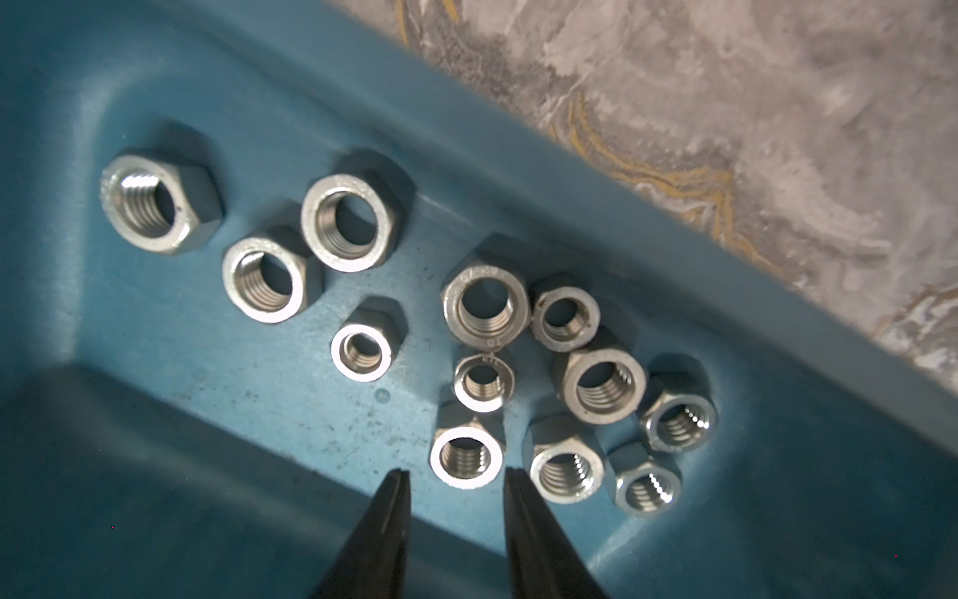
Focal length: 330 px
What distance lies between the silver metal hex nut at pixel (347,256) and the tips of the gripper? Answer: 0.069m
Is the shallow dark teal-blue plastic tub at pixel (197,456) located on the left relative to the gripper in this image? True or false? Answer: true
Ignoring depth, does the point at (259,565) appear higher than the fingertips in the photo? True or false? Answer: false
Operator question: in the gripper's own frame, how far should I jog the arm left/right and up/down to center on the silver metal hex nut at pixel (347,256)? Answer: left by 0.032m / up by 0.055m
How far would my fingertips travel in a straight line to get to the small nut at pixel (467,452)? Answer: 0.023m
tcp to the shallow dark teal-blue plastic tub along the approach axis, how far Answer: 0.020m
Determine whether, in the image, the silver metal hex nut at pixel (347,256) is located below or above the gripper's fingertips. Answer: above
